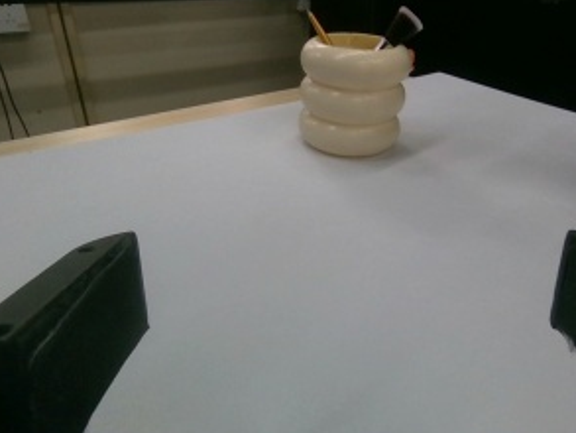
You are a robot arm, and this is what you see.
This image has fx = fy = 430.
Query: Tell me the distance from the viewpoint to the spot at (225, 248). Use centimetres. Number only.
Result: 28.8
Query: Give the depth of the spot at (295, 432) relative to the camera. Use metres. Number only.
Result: 0.183
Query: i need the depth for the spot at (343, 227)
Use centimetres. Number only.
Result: 31.3
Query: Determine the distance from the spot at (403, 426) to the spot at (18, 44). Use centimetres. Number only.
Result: 150.1
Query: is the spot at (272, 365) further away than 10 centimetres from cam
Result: yes
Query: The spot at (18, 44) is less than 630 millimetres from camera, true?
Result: no
